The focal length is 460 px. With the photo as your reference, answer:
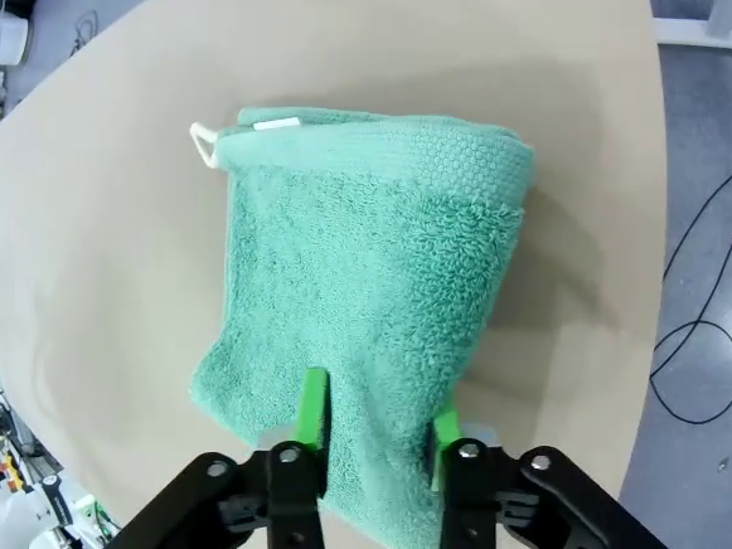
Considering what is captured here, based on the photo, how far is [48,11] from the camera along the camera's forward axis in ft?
7.822

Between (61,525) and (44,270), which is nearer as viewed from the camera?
(44,270)

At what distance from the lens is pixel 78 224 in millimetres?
403

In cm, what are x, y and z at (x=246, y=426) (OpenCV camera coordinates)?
(-6.4, 8.1, 22.9)

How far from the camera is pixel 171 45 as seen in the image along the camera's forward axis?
28.7cm

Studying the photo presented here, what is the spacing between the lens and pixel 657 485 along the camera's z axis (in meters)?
0.927

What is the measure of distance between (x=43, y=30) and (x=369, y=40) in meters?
3.688

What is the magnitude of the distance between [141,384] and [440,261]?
0.341 meters

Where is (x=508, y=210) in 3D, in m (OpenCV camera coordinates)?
(0.045, -0.020, 0.140)

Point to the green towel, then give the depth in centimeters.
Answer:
[371, 296], 17.5 centimeters

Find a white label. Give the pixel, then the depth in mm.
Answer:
(275,124), 214 mm

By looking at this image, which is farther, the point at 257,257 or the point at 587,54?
the point at 257,257

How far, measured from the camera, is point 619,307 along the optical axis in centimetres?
16.8

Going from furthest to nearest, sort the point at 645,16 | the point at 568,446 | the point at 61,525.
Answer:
the point at 61,525, the point at 568,446, the point at 645,16

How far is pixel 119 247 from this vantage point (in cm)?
36.0

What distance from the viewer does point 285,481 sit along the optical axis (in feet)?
0.297

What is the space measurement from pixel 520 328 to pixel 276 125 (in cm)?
14.8

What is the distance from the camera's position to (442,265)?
0.494 ft

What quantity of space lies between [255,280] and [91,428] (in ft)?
1.432
